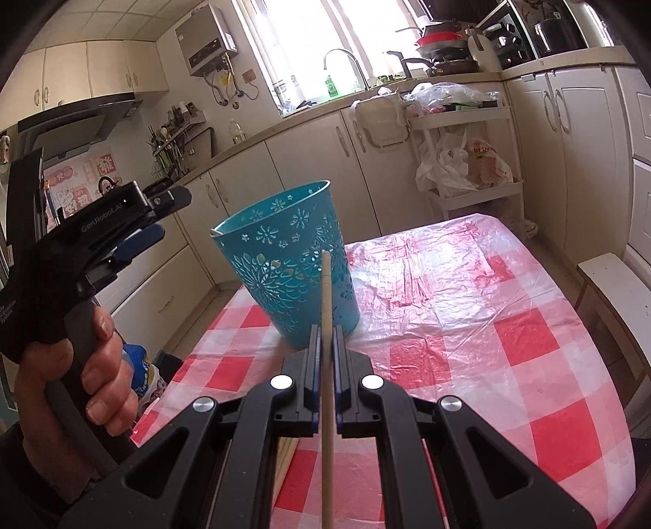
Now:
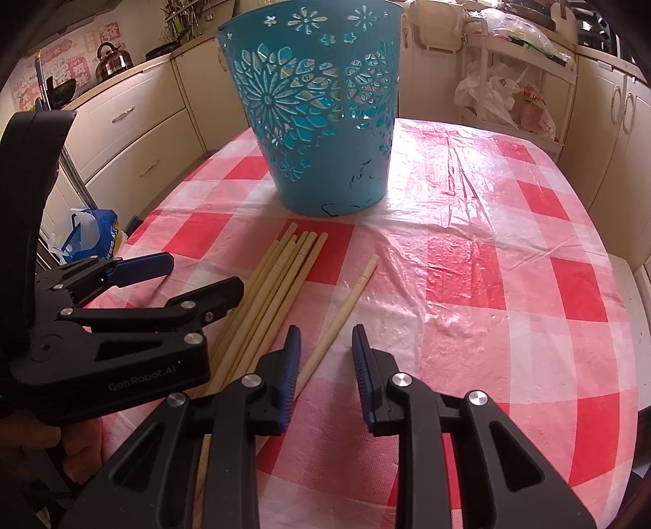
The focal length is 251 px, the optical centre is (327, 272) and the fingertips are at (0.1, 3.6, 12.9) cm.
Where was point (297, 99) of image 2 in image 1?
[276, 284]
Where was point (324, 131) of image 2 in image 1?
[299, 300]
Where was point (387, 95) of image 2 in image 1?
[334, 259]
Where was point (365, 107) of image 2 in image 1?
[320, 276]
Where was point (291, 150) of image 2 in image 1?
[283, 314]
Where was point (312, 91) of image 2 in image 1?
[284, 278]
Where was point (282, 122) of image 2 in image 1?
[272, 298]
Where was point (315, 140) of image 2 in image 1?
[296, 306]
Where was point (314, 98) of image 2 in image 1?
[287, 282]
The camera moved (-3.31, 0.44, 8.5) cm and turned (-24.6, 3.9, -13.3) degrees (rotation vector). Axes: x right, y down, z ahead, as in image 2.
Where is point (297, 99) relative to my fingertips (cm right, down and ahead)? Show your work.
Same point in image 1: (276, 284)
Lens distortion: too large to triangulate
Estimated depth ≈ 11.5 cm
Right of the camera ≈ -1.7 cm
Down from the camera ≈ -9.7 cm
From the fingertips = (right, down, depth) - fingertips = (-1.7, -9.7, 11.5) - (0.1, 3.6, 12.9) = (-1.8, -13.3, -1.4) cm
Between the fingers? no
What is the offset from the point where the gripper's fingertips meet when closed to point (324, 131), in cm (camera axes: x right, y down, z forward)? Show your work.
Same point in image 1: (299, 300)
Lens distortion: too large to triangulate
Estimated depth ≈ 13.3 cm
Right of the camera ≈ -0.2 cm
Down from the camera ≈ -8.4 cm
From the fingertips = (right, down, depth) - fingertips = (-0.2, -8.4, 13.3) - (0.1, 3.6, 12.9) = (-0.3, -12.0, 0.4) cm
Between the fingers? no
